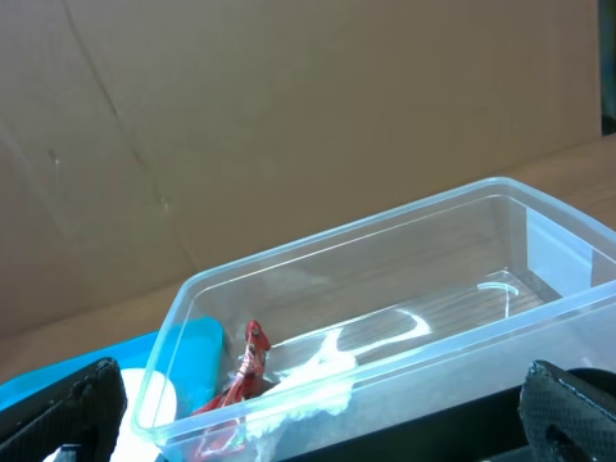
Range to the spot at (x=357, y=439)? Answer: 10.3 inches
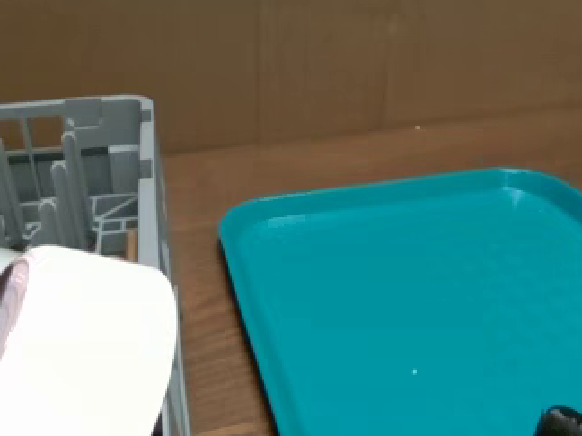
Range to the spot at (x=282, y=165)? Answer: 23.0 inches
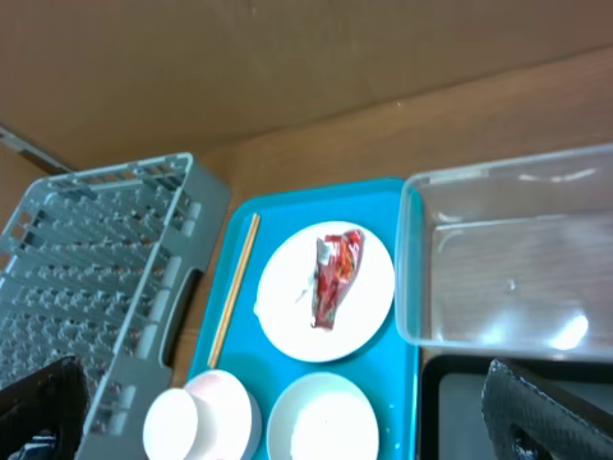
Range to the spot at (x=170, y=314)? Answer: 23.5 inches
